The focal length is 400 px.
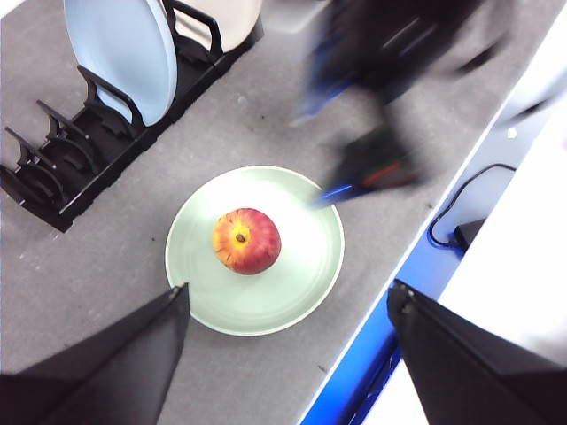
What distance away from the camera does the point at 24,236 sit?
0.511 meters

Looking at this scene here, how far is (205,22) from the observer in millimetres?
541

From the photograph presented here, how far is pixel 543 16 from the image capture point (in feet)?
1.878

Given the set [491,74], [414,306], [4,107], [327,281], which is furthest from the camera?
[4,107]

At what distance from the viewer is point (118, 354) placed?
0.086 m

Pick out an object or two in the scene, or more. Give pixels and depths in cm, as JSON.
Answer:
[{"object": "plate", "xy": [292, 293], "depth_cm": 43.8}]

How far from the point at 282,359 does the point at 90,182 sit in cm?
32.3

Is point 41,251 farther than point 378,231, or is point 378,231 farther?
point 41,251

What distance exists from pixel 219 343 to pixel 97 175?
0.266 metres

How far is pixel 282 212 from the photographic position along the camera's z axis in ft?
1.573

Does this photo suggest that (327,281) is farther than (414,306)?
Yes

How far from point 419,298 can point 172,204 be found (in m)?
0.438

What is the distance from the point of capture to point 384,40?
236mm

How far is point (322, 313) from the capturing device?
0.431 meters

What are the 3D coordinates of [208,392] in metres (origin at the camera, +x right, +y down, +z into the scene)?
(-0.082, 0.182, 0.410)

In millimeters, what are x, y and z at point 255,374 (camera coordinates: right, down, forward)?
(-35, 166, 412)

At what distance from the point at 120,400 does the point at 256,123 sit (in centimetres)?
48.8

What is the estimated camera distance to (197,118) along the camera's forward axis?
0.562 metres
